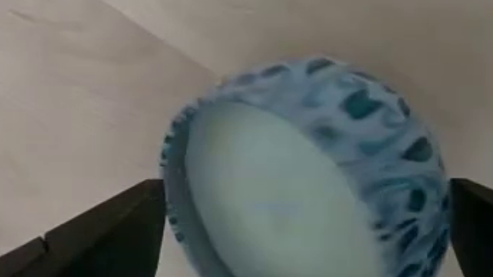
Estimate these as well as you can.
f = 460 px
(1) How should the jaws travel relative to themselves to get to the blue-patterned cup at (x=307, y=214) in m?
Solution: 0.001 to the right; 0.000 down; 0.007 back
